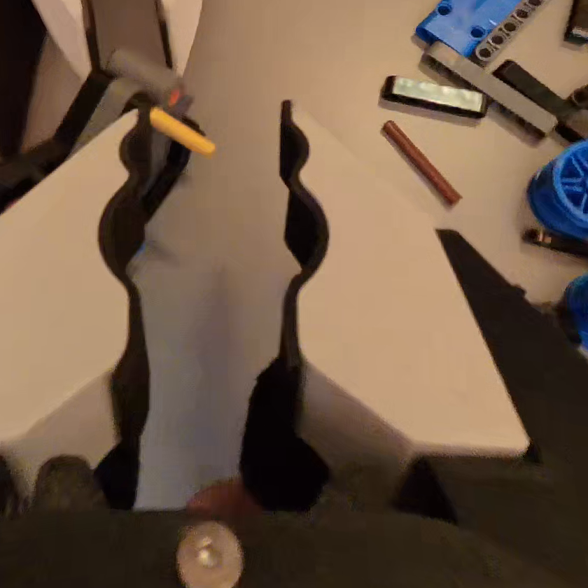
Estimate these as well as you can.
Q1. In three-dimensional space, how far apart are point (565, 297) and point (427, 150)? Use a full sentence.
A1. Point (565, 297) and point (427, 150) sit about 68 mm from each other.

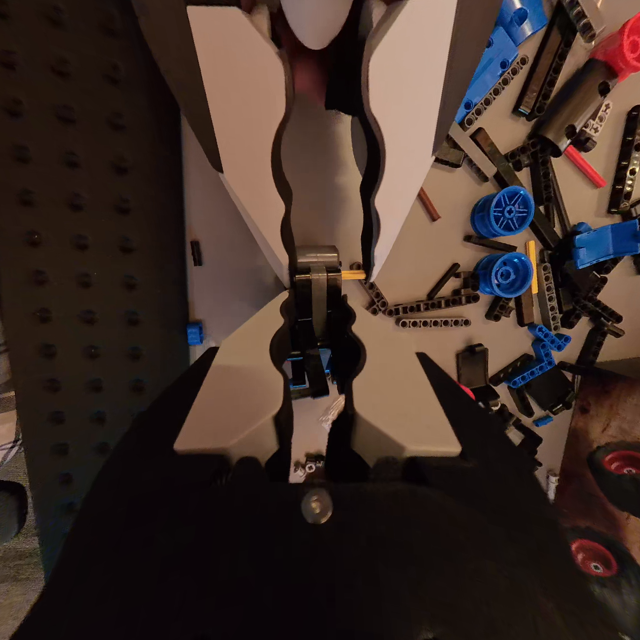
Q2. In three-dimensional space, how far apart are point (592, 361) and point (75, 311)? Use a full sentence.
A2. Point (592, 361) and point (75, 311) sit about 366 mm from each other.

